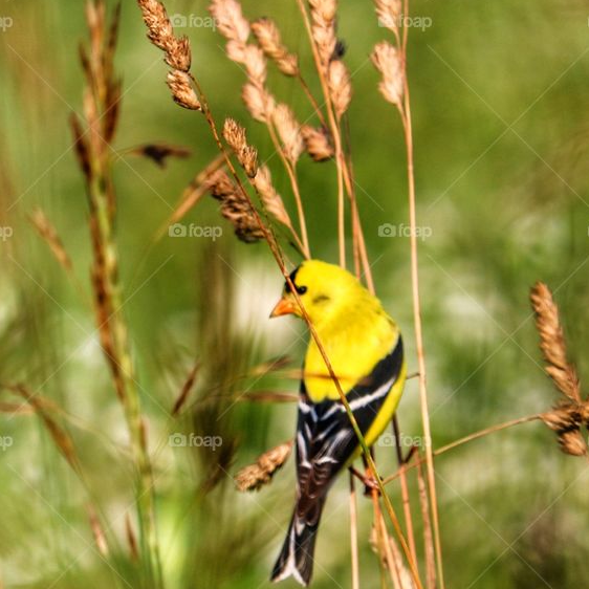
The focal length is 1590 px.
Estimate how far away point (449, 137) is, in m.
0.747
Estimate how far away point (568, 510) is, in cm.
70.1
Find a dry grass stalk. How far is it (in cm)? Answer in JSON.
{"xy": [108, 246], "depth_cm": 55.9}
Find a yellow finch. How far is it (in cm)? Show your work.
Pixel: (322, 401)
Edge pixels: (305, 584), (351, 275)
Size in the image = sqrt((351 - 305)**2 + (584 - 275)**2) = 312 px
Physical size ~ 12.4 cm
Depth = focal length * physical size / size in the image = 1590 * 12.4 / 312 = 63.2 cm
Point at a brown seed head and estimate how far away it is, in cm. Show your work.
Pixel: (553, 342)
Edge pixels: (536, 282), (572, 401)
Size in the image = sqrt((572 - 536)**2 + (401 - 282)**2) = 124 px
Physical size ~ 4.3 cm
Depth = focal length * physical size / size in the image = 1590 * 4.3 / 124 = 55.1 cm
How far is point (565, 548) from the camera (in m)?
0.702
